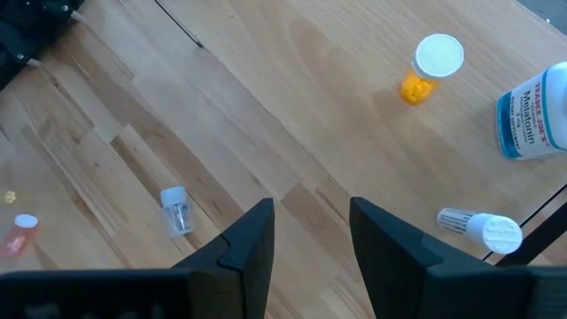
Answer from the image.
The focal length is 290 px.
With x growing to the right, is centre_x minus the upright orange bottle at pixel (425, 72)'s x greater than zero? No.
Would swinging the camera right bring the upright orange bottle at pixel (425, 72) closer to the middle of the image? Yes.
